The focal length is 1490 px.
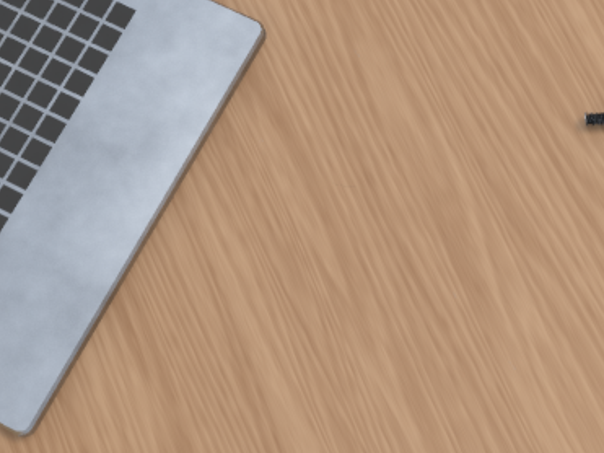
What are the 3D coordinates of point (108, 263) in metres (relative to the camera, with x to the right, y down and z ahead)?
(-0.129, 0.025, 1.006)

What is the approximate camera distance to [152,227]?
1.015 m

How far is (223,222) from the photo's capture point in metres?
1.016

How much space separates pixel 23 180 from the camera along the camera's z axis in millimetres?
1034

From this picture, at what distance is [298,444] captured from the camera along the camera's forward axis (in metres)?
0.960

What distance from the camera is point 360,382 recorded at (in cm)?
96.7

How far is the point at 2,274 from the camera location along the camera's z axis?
1015 mm

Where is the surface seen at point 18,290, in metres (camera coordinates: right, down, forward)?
(-0.188, 0.043, 1.010)

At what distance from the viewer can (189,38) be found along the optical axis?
104.9cm

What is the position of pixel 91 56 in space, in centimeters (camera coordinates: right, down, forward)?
(-14.6, -11.9, 105.5)

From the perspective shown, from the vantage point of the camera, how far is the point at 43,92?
3.452ft

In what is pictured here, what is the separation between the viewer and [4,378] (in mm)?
992
